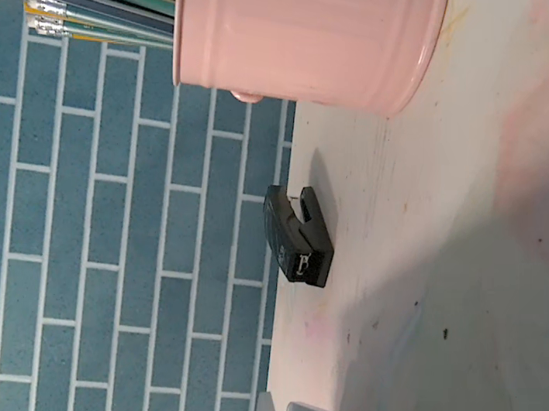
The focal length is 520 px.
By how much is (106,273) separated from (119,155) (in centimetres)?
12.3

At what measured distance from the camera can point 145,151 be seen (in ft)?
1.924

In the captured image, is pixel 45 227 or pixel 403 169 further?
pixel 45 227

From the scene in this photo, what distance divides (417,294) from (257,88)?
4.70 inches

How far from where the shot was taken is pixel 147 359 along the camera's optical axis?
0.573m

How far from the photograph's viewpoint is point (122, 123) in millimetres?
583

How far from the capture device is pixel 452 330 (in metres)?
0.192

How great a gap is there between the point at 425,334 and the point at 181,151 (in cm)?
42.8

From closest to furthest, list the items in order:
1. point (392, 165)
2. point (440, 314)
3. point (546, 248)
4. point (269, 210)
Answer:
point (546, 248) < point (440, 314) < point (392, 165) < point (269, 210)

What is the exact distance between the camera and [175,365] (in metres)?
0.578

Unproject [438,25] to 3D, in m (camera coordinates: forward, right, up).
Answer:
(0.239, 0.070, 0.070)

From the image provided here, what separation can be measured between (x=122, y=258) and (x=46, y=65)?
0.209 metres

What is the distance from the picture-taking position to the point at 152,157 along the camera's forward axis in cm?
58.7

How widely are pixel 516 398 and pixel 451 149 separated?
0.095 metres

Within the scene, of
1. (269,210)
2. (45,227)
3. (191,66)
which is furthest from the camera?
(45,227)

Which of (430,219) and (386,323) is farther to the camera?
(386,323)

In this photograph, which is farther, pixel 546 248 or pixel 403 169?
pixel 403 169

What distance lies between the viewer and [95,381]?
1.839 ft

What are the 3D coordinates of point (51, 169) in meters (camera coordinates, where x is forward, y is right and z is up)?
(0.566, -0.244, 0.034)

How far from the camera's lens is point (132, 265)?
0.576 m

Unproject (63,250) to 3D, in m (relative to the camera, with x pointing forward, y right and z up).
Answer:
(0.564, -0.233, -0.049)

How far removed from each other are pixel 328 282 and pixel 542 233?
0.211m

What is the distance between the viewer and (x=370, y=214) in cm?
29.2
